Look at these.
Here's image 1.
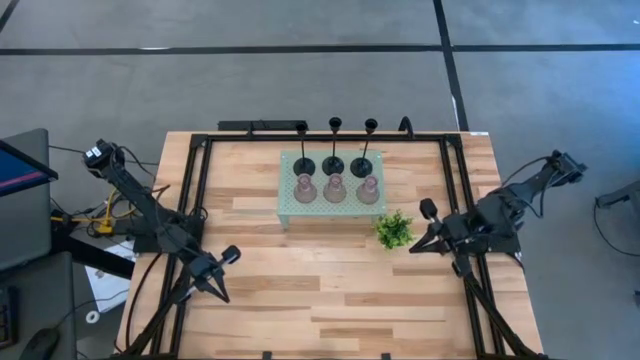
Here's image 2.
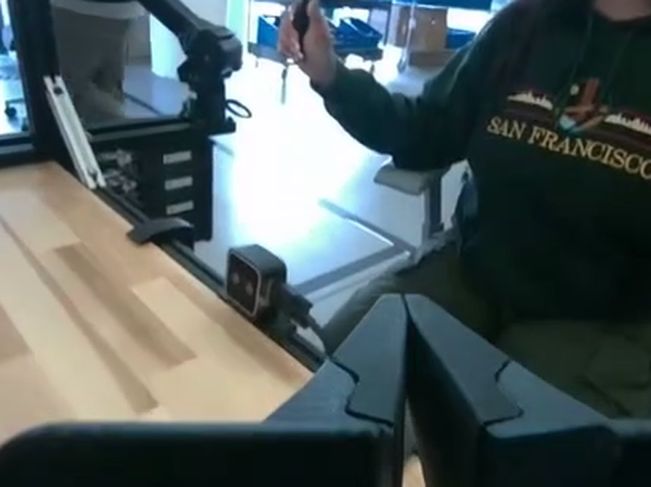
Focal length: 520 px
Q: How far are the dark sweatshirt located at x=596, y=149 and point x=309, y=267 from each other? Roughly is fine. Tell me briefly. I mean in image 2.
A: It comes to 63 in.
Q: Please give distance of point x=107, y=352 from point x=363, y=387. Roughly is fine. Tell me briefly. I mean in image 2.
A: 15 in
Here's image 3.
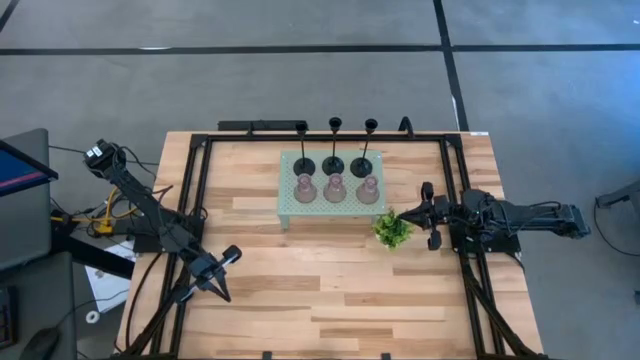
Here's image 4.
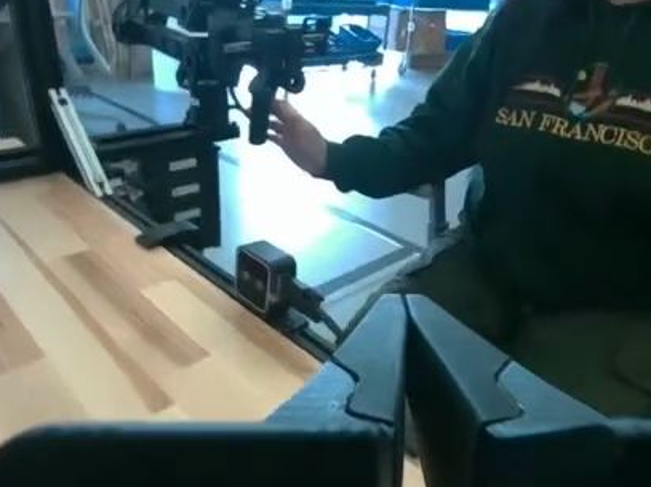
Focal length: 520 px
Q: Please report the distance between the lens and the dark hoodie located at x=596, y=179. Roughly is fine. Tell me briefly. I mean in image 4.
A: 26 in.
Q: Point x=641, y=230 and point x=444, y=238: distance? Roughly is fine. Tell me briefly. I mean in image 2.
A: ~14 in
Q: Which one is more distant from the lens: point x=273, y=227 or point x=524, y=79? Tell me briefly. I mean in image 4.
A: My answer is point x=273, y=227.
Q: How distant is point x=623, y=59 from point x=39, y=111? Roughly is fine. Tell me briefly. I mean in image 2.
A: ~30 in
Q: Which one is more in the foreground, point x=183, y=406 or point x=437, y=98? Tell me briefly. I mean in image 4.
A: Point x=183, y=406 is nearer the lens.
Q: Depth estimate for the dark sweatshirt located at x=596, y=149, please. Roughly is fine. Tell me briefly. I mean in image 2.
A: Its depth is about 26 in.
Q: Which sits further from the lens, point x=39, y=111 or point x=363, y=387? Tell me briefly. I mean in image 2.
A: The farther one is point x=39, y=111.
